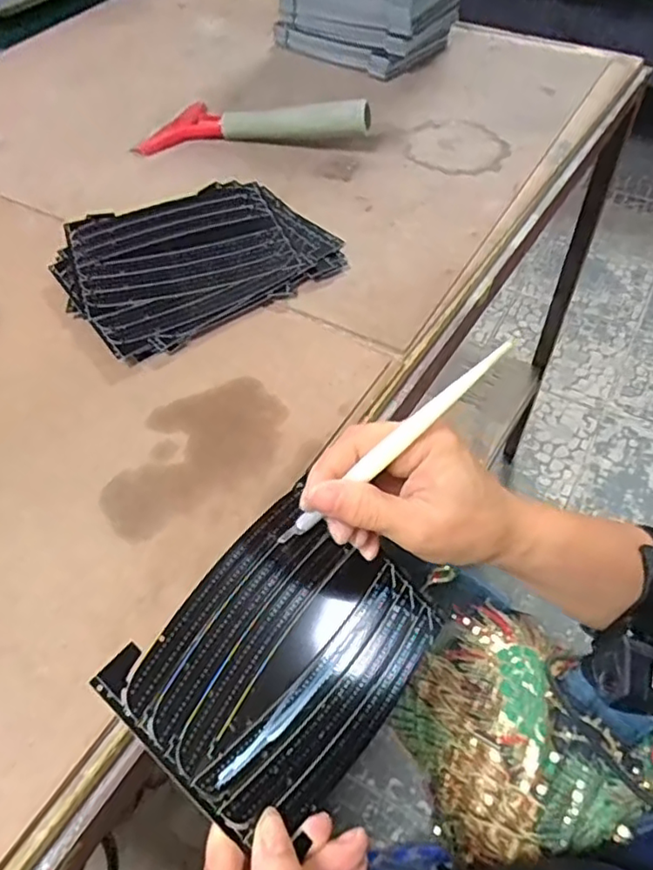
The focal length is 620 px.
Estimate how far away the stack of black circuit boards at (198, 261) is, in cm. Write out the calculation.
Edges: (67, 308), (318, 226)
Real span ~ 20.1 cm
Span in pixels = sqrt((318 - 67)**2 + (308 - 226)**2) = 264 px
Distance = focal length * real span / span in pixels = 620 * 20.1 / 264 = 47.2 cm
